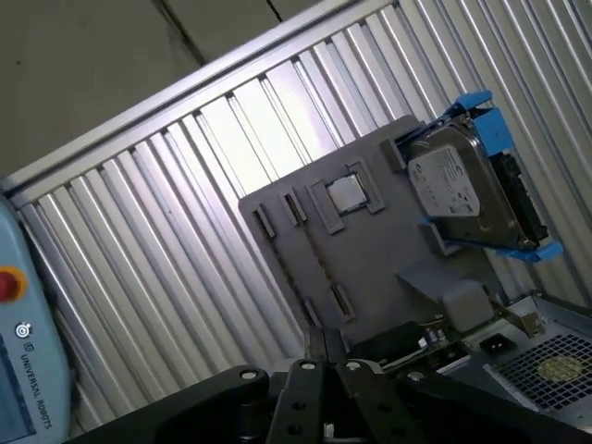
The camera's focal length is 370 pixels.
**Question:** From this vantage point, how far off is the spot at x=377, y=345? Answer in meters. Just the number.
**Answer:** 0.341

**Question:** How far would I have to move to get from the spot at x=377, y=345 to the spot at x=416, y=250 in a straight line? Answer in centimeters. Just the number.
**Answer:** 10.8

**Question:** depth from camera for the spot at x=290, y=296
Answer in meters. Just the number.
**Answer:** 0.381

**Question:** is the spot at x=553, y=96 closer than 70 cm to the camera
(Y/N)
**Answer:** Y.

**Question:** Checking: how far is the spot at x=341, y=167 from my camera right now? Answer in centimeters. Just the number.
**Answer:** 37.7

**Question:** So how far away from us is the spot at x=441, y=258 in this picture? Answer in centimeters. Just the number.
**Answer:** 38.3

